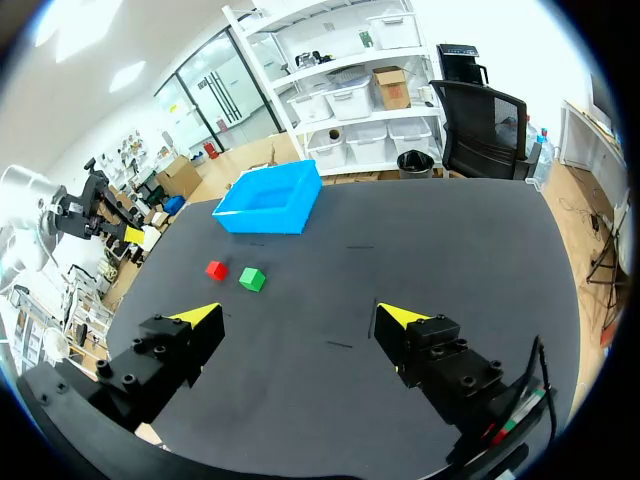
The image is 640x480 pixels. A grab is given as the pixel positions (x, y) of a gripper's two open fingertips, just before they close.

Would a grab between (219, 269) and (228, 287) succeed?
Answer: No

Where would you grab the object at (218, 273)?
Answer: [[209, 284], [224, 260]]

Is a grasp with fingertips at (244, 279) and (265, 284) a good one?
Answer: Yes

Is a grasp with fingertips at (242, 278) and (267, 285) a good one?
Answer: Yes

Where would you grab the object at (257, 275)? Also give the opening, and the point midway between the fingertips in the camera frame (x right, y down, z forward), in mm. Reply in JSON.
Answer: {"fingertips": [[245, 301], [262, 263]], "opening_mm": 79, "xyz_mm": [-97, 86, 367]}

